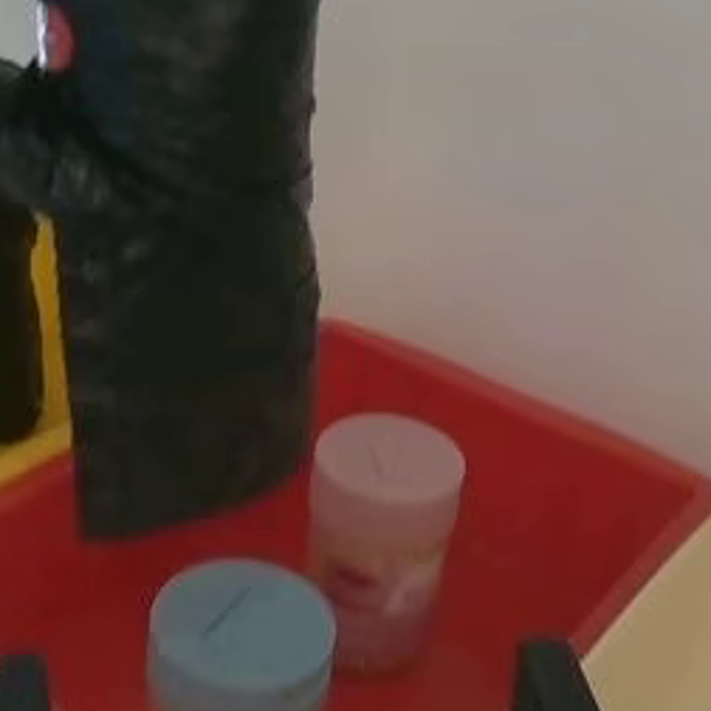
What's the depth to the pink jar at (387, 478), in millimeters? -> 357 millimeters
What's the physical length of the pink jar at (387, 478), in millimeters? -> 89 millimeters
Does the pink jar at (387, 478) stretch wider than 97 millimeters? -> No
